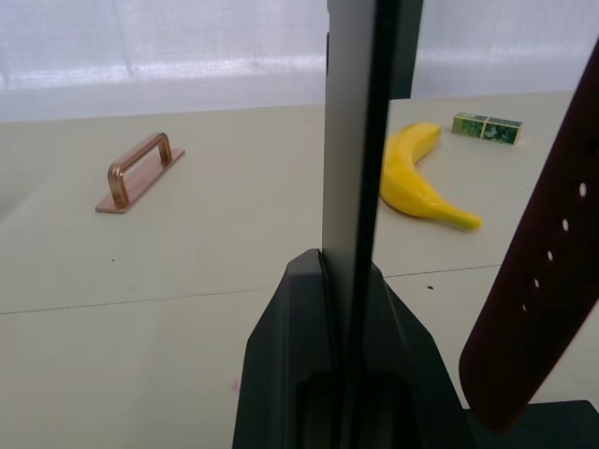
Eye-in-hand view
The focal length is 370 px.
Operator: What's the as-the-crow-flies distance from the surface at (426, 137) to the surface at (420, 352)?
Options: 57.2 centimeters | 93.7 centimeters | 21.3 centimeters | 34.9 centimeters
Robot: 34.9 centimeters
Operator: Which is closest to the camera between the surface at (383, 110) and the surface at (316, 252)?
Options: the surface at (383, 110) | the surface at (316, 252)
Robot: the surface at (383, 110)
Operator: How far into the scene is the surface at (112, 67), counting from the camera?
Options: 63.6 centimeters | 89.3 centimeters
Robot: 63.6 centimeters
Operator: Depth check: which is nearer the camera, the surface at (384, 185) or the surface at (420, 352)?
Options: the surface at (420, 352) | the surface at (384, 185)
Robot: the surface at (420, 352)
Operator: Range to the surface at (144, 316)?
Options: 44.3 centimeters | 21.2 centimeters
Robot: 21.2 centimeters
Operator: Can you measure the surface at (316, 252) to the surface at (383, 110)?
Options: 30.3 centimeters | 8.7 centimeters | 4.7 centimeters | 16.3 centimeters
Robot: 4.7 centimeters
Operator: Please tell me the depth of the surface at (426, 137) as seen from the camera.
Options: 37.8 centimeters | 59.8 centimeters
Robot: 37.8 centimeters
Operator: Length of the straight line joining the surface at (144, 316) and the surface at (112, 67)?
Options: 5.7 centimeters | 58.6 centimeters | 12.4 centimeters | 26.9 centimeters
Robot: 58.6 centimeters
